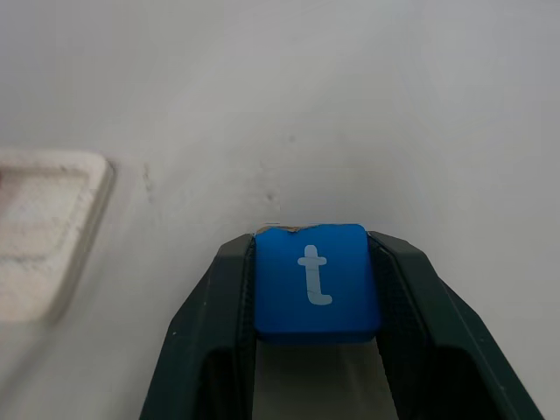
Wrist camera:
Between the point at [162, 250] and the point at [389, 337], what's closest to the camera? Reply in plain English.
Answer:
The point at [389, 337] is in front.
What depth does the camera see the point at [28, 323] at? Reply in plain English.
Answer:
Roughly 9.1 cm.
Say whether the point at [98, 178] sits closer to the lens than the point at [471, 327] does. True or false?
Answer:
false
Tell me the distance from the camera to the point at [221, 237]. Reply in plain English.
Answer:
Maybe 10.8 cm.
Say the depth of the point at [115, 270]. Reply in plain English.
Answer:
The camera is 10.0 cm from the point at [115, 270].
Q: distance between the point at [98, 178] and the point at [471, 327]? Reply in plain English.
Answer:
Roughly 11.6 cm in a straight line.
